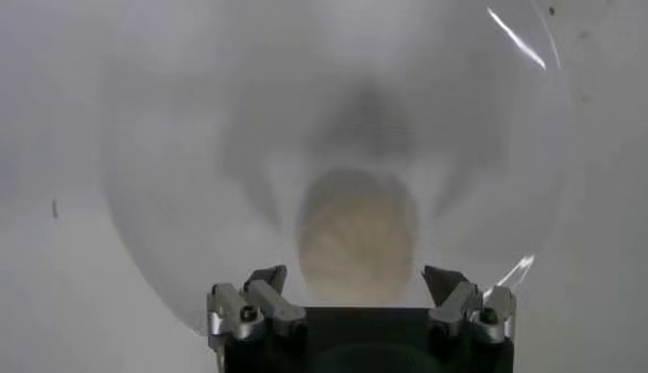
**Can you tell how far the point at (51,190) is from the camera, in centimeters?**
25.1 centimeters

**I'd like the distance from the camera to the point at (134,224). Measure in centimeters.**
25.3 centimeters

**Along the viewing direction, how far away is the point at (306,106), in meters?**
0.253 meters

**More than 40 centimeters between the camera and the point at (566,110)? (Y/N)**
N

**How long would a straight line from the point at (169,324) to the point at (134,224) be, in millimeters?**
76 millimeters

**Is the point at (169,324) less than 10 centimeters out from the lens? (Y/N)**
N

